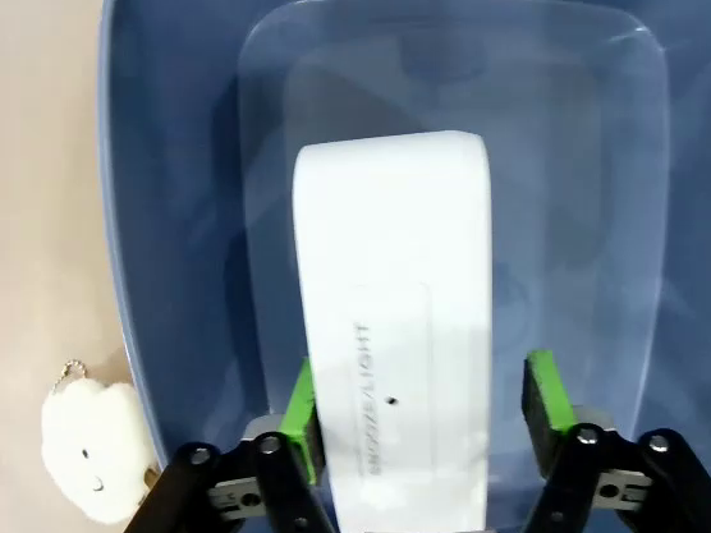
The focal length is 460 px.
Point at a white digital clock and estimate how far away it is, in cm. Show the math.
Location: (393, 318)
Edges: (306, 336), (490, 333)
Size in pixels = √((490 − 306)² + (336 − 333)²) = 184 px
True size ≈ 4.5 cm
Distance from the camera = focal length × true size / size in pixels = 460 × 4.5 / 184 = 11.2 cm
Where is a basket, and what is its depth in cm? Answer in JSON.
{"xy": [168, 189], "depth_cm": 11.7}
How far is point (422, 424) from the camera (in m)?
0.12
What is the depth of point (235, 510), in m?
0.09
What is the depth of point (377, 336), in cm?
11.1
